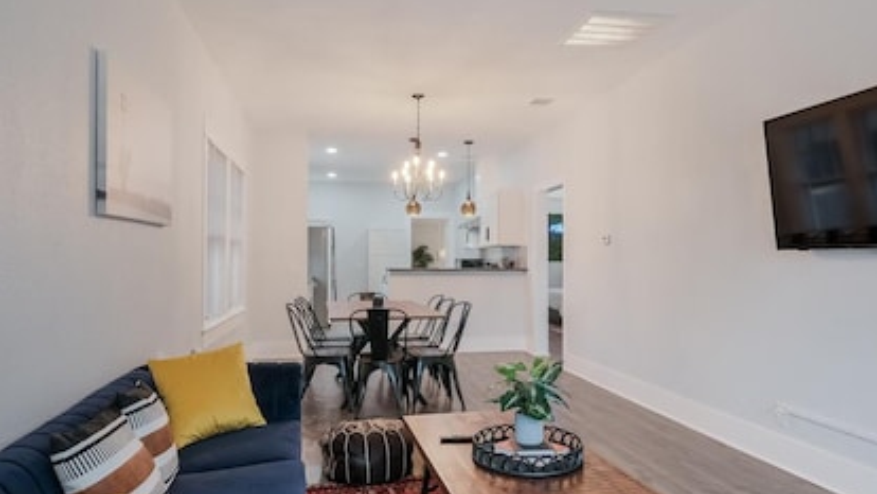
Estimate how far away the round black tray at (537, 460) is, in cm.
207.0
